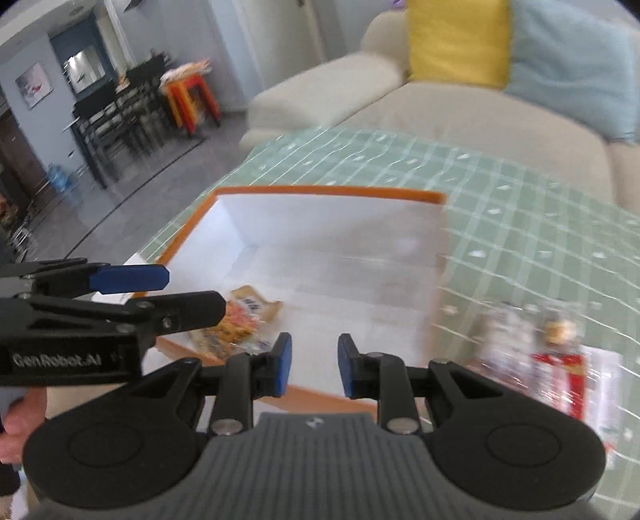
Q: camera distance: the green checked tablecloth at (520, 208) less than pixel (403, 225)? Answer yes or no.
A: no
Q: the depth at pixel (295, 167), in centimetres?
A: I'd estimate 60 cm.
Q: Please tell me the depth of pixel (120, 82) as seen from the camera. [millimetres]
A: I'd say 1931 mm.
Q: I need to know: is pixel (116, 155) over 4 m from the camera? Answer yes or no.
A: no
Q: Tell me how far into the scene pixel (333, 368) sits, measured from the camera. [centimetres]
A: Estimated at 31 cm.
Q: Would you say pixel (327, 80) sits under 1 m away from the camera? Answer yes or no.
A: yes
